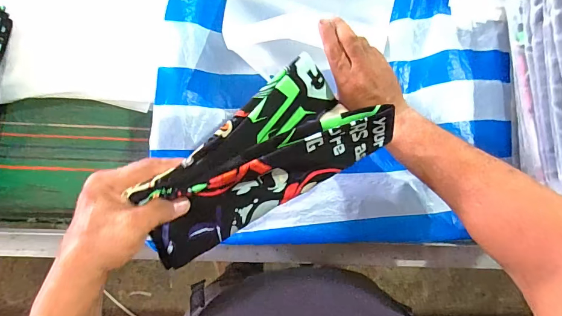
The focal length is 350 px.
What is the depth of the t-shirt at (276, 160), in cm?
37.5
